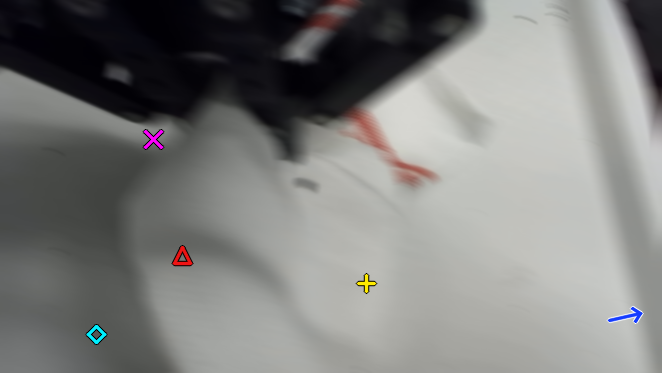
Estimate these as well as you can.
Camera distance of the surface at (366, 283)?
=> The distance from the camera to the surface at (366, 283) is 177 mm.
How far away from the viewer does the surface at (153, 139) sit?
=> The depth of the surface at (153, 139) is 161 mm.
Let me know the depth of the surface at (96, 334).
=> The surface at (96, 334) appears at a camera distance of 130 mm.
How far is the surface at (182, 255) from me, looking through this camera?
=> The camera sees the surface at (182, 255) at a depth of 113 mm.
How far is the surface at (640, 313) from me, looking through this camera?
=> The surface at (640, 313) lies at roughly 262 mm from the camera.
